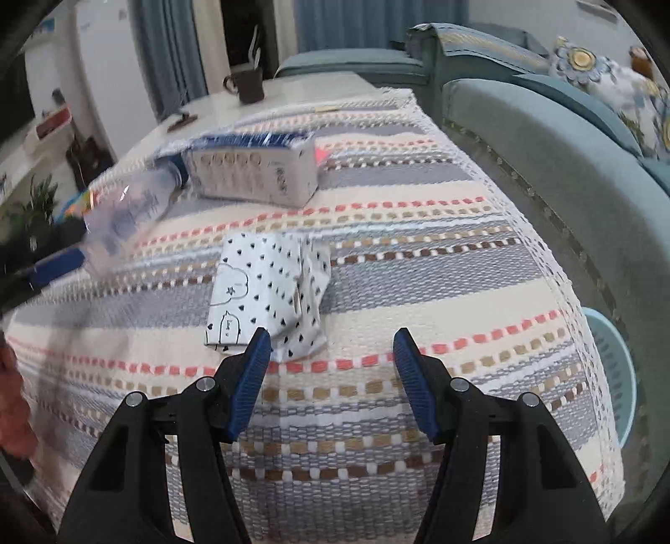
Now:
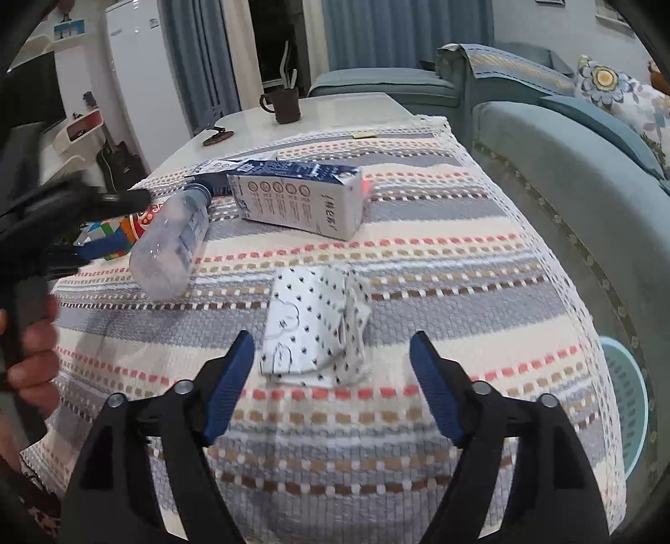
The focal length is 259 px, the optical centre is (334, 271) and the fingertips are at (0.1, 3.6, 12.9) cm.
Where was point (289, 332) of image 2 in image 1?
[238, 300]
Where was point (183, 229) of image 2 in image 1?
[140, 210]
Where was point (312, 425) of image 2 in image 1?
[263, 403]
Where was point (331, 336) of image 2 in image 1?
[286, 305]
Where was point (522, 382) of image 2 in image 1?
[497, 350]
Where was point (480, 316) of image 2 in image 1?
[446, 280]
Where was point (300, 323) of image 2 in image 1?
[249, 291]
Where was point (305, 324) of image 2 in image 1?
[255, 293]
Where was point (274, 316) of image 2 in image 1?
[221, 283]
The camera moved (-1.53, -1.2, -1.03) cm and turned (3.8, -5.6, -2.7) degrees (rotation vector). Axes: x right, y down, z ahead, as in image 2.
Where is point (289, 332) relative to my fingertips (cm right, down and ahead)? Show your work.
Same point in image 1: (238, 300)
Lens distortion: too large to triangulate
Estimated depth ~ 15.4 cm
Right of the camera ~ -2.7 cm
Down from the camera ~ 3.8 cm
Offset = (right, down, depth) - fingertips = (-2.7, 3.8, 15.4) - (0.1, 3.6, 12.9) = (-2.8, 0.2, 2.5) cm
Would the fingertips close on that exact spot? no
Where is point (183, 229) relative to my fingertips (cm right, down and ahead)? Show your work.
Same point in image 1: (140, 210)
Lens distortion: too large to triangulate
Estimated depth ~ 19.5 cm
Right of the camera ~ -13.1 cm
Down from the camera ~ -3.6 cm
Offset = (right, down, depth) - fingertips = (-13.1, -3.6, 19.5) - (0.1, 3.6, 12.9) = (-13.2, -7.2, 6.6) cm
Would the fingertips close on that exact spot? no
